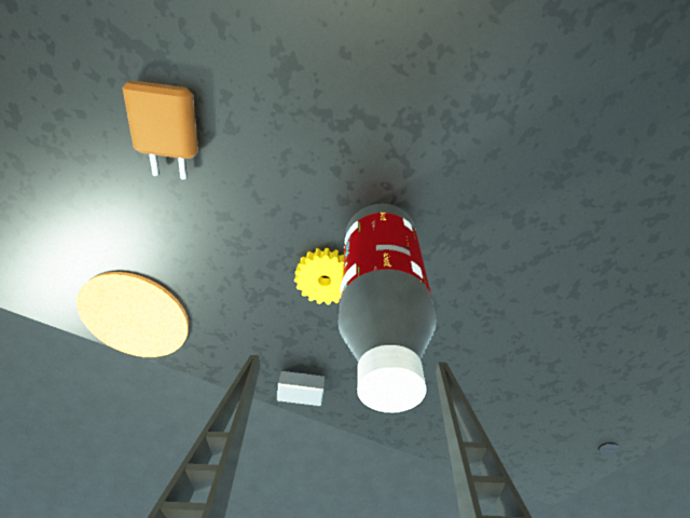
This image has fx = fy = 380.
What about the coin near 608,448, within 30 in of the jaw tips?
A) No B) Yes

B

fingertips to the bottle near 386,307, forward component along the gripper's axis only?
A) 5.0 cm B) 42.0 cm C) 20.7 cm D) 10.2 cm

A

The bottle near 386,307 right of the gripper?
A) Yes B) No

A

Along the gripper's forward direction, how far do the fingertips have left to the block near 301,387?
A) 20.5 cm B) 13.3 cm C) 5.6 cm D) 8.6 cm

B

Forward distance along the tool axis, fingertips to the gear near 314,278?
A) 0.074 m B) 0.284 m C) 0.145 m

C

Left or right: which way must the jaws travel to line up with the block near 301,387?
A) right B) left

B

